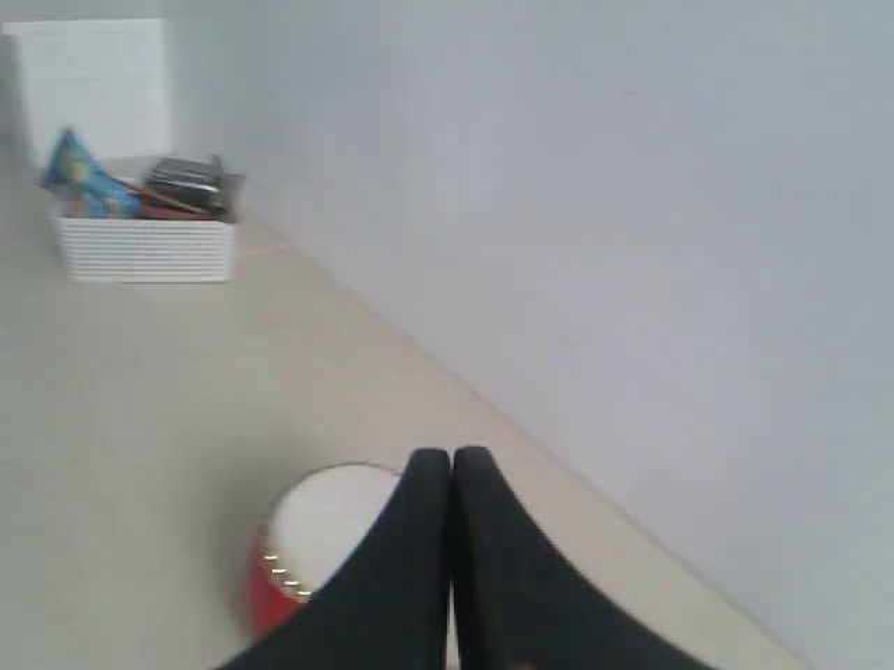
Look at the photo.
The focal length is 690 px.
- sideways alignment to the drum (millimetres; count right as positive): -84
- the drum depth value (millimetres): 448
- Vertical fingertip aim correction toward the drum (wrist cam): down
